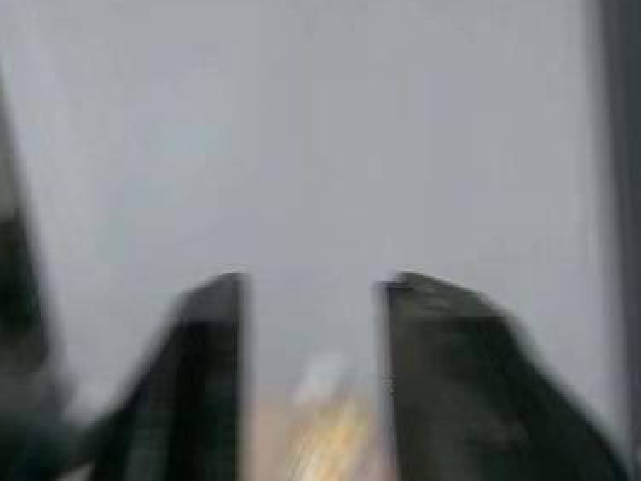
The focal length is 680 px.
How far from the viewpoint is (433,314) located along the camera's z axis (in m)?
0.082

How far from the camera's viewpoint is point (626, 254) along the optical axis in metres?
0.801

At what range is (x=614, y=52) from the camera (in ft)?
2.506

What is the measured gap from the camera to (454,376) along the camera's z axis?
0.073 metres

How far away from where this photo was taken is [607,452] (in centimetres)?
7.0

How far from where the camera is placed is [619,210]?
2.617ft

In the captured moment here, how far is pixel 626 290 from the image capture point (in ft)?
2.625
